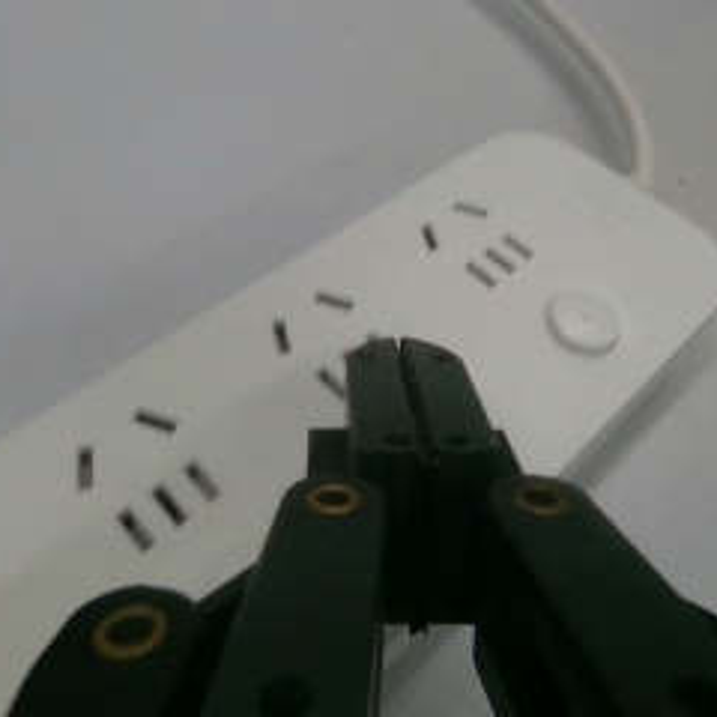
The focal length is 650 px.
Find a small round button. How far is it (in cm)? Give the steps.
Location: (584, 324)
Endpoints: (557, 297), (607, 347)
Apparent span = sqrt((607 - 557)^2 + (347 - 297)^2) = 71 px
Physical span ≈ 1.4 cm
Distance from the camera = focal length * physical span / apparent span = 650 * 1.4 / 71 = 12.8 cm
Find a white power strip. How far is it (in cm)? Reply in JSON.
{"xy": [527, 264], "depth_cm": 13.8}
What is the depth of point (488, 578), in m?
0.07
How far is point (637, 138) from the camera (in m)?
0.19
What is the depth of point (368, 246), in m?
0.14
